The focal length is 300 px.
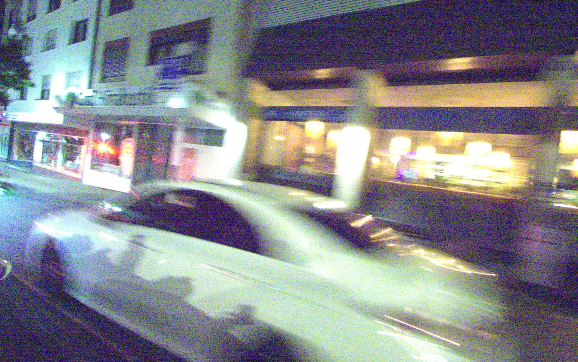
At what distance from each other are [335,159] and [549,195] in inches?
335

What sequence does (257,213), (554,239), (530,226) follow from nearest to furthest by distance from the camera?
(257,213) < (554,239) < (530,226)

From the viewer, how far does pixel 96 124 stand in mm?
14758

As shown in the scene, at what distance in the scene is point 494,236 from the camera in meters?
5.77

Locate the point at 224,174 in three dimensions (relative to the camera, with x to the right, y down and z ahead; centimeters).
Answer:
(-212, -44, 961)

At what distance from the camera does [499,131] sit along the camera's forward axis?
6.08 metres

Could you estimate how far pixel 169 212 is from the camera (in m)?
2.79

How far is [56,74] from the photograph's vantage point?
17423 mm

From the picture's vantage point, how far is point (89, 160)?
14653mm

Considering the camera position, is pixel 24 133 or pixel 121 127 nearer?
pixel 121 127

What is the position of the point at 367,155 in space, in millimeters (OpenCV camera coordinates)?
(1928, -801, 7467)

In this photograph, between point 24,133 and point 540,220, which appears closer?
point 540,220

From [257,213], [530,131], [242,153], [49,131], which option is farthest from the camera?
[49,131]

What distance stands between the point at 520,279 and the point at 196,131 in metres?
9.64

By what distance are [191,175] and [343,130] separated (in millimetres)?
8167

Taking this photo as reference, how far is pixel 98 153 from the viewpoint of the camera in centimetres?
1490

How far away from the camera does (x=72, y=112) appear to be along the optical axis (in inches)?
492

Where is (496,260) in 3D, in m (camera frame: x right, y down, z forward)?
(3.87, 1.29, 5.57)

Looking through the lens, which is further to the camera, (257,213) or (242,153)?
(242,153)

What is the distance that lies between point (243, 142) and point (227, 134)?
77 centimetres

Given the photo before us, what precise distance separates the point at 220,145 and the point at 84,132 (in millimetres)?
10065

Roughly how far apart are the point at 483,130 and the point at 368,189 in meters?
2.81

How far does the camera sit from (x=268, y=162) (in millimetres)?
10277
